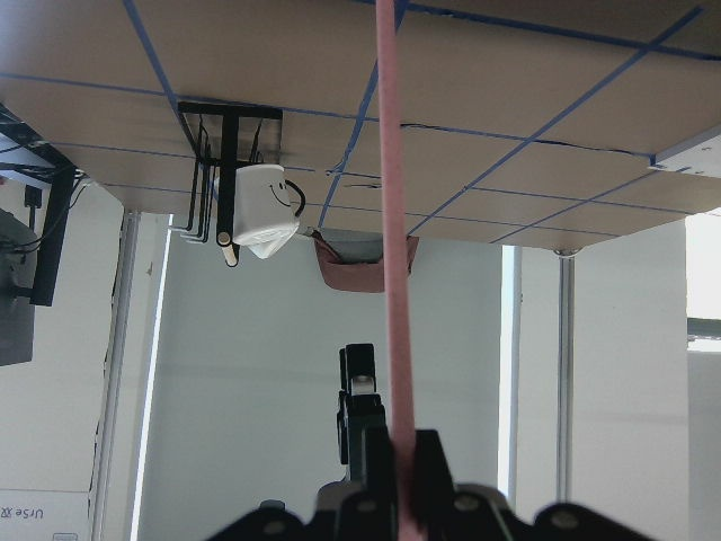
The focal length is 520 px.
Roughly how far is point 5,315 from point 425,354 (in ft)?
6.140

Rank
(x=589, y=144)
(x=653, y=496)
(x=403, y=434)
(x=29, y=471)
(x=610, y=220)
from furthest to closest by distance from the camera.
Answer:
(x=653, y=496), (x=29, y=471), (x=610, y=220), (x=589, y=144), (x=403, y=434)

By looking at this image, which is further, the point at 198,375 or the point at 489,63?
the point at 198,375

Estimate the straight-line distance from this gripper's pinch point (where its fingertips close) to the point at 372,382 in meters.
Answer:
0.238

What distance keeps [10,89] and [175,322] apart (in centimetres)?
188.1

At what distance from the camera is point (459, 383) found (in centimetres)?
258.7

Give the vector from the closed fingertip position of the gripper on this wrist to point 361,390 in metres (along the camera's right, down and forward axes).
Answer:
(-0.013, 0.032, 0.230)

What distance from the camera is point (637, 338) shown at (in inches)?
103.38

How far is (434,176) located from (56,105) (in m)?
0.574

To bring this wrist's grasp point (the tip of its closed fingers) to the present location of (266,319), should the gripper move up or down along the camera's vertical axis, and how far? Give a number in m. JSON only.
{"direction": "down", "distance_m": 0.175}

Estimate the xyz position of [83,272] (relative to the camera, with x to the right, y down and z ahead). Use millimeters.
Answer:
(-1230, 7, 2309)

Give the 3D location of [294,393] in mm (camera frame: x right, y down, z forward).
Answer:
(-322, 582, 2475)

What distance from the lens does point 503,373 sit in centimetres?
261.2

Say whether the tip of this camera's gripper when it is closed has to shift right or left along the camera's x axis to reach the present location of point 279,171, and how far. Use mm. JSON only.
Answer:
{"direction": "left", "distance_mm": 121}

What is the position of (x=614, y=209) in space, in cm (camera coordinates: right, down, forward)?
(49.5, -12.1, 103.1)

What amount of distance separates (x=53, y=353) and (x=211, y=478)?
878 mm

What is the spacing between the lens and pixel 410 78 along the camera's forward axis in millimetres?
574

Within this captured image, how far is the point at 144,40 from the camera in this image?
0.528 meters

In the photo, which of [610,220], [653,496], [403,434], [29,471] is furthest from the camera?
[653,496]

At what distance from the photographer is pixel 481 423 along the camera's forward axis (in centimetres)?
257.9

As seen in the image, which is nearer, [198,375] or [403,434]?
[403,434]

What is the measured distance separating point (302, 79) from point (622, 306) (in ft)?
8.177

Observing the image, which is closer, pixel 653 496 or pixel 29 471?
pixel 29 471

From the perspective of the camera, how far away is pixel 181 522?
7.658ft

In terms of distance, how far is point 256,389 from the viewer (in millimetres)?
2453

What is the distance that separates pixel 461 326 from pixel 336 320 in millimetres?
628

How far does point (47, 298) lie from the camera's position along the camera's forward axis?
1.092 metres
